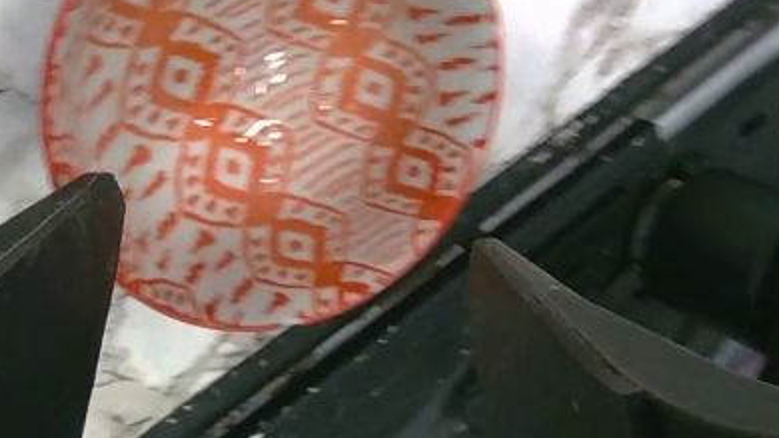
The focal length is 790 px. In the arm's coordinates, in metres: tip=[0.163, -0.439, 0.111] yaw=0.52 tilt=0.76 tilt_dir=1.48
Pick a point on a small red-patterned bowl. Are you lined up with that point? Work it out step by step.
Small red-patterned bowl: pixel (276, 55)
Spot straight below the gripper: (158, 161)
Gap right in the picture ≈ 0.039 m
Gap up in the picture ≈ 0.026 m
Picture right, in the arm's axes = (cos(yaw), sin(yaw)) = (cos(0.52), sin(0.52)) = (0.868, 0.497)
Picture up, in the arm's axes = (-sin(yaw), cos(yaw)) = (-0.497, 0.868)
Move = gap right × picture right + gap up × picture up = 0.039 × (0.868, 0.497) + 0.026 × (-0.497, 0.868) = (0.021, 0.042) m
Target = tip + move = (0.163, -0.439) + (0.021, 0.042) = (0.184, -0.397) m
Length of the move = √(0.021² + 0.042²) = 0.047 m
Lined up (within 0.02 m)? 0.047 ≥ 0.02, so no
